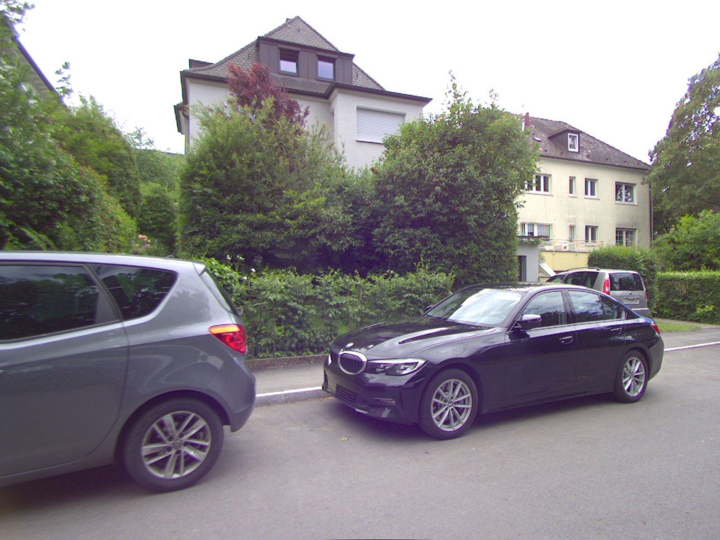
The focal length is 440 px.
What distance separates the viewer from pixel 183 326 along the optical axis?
316 cm

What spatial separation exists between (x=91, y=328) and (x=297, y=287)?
4.54 metres

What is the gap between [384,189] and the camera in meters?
12.1

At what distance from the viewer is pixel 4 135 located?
19.4 ft

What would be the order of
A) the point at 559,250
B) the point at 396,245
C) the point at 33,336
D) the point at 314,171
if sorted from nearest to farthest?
the point at 33,336 < the point at 396,245 < the point at 314,171 < the point at 559,250

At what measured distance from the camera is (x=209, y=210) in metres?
11.1

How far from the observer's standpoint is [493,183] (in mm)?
12120

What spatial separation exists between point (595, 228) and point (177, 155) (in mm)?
25874

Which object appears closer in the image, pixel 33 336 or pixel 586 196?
pixel 33 336

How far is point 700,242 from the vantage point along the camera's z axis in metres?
20.9

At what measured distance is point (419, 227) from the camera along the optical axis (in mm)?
11819

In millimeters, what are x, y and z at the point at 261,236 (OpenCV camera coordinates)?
(-2461, -800, 11246)

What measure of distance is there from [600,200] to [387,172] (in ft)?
73.1

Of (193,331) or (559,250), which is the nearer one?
(193,331)

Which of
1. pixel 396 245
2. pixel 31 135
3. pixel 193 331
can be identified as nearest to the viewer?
pixel 193 331

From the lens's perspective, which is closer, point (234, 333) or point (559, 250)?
point (234, 333)

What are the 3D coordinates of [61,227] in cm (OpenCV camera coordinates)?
(-390, -54, 601)

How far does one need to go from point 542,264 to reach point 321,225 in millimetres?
14268

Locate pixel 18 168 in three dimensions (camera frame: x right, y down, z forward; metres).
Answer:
(-4.35, -1.24, 5.88)

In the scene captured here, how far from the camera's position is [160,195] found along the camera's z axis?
23.9 meters

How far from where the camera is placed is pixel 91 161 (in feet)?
26.0

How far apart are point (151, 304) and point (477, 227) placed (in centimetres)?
1043

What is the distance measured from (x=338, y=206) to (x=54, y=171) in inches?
284
